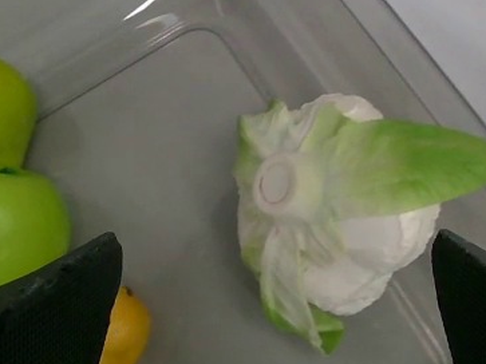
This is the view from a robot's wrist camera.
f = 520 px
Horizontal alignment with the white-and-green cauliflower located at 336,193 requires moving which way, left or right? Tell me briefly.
Right, as far as I can tell.
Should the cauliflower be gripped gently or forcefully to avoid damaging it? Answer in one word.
Gently
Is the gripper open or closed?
It is open.
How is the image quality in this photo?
The photo is a little soft and grainy, but the main objects are easy to make out.
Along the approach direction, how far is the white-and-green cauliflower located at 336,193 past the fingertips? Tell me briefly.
Still 6.7 cm.
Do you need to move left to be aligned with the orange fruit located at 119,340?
yes
